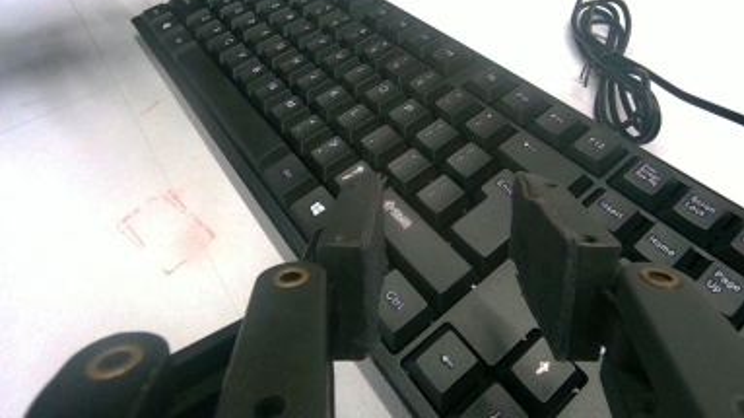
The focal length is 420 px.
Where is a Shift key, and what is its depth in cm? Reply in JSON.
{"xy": [434, 267], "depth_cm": 13.9}
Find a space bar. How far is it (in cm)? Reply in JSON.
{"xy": [261, 146], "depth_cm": 18.5}
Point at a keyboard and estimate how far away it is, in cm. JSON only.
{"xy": [335, 92], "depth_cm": 20.0}
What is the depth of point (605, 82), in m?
0.213
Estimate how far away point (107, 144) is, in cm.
22.2
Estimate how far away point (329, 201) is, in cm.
16.2
